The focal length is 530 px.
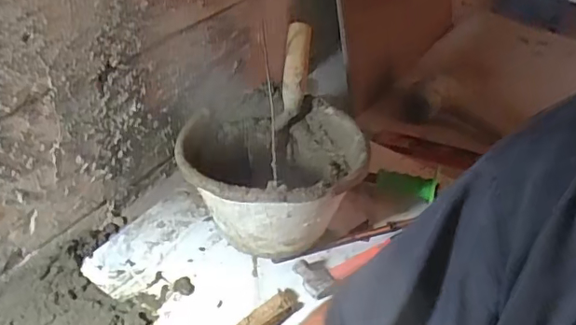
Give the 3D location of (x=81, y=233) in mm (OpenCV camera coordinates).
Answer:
(-292, 101, 748)

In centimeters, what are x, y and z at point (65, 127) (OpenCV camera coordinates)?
(-27.1, -4.3, 64.6)

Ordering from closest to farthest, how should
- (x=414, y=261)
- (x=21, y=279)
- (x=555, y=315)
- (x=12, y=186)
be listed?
(x=555, y=315) < (x=414, y=261) < (x=12, y=186) < (x=21, y=279)

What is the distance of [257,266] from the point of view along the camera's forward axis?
727mm

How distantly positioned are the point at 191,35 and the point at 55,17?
23.2 centimetres

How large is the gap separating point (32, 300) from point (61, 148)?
0.194m

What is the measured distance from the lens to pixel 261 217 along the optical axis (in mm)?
656

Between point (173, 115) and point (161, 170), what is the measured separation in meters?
0.093

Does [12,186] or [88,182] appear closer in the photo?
[12,186]

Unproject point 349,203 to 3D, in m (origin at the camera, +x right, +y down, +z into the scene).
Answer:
(0.091, 0.060, 0.787)

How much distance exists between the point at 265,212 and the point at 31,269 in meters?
0.321

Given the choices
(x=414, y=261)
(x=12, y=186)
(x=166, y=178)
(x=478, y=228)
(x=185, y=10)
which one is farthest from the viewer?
(x=166, y=178)

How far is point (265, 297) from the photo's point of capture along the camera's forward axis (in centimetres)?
69.7

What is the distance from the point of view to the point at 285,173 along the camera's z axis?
0.722 metres

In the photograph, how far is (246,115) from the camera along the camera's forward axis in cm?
76.5

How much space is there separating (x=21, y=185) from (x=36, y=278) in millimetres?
138

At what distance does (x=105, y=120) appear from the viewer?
0.693 meters

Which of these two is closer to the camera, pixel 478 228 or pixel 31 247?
pixel 478 228

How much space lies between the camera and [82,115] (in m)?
0.658

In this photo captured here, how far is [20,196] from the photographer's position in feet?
2.070

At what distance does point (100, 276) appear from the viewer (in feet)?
2.286

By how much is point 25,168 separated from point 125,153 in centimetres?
14.8

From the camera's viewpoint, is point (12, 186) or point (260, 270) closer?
point (12, 186)
